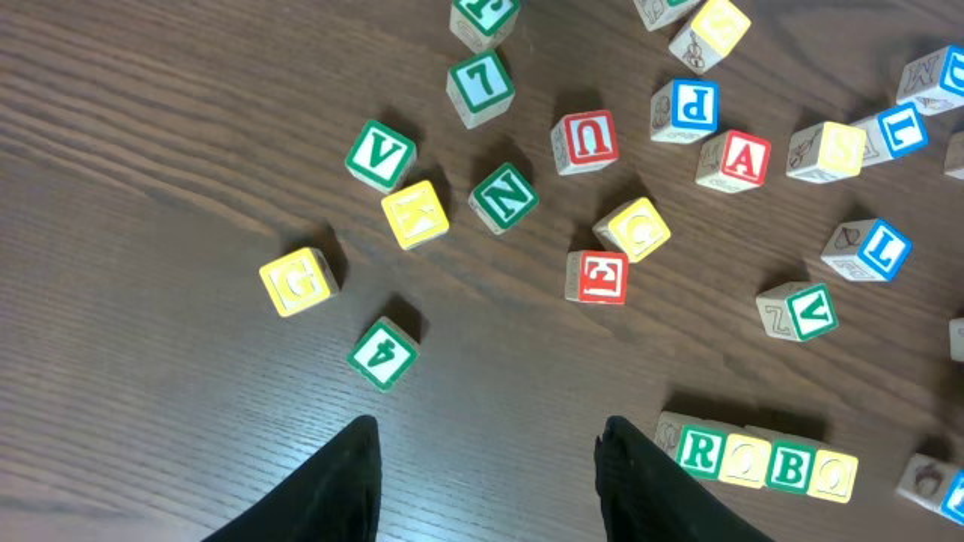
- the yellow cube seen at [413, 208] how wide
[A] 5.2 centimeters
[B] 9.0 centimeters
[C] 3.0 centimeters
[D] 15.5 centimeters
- [C] 3.0 centimeters
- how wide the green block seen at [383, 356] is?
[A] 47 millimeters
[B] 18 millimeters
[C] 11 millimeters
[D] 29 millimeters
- [D] 29 millimeters
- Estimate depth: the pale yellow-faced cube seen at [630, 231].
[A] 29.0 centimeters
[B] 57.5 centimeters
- [A] 29.0 centimeters
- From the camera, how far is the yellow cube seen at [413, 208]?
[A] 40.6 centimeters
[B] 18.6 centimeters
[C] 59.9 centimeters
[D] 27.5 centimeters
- [D] 27.5 centimeters
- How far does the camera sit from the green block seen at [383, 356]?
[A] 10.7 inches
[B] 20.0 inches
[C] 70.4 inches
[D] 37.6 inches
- [A] 10.7 inches
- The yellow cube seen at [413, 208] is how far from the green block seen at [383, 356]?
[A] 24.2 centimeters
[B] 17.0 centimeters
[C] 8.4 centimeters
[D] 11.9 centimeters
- [C] 8.4 centimeters
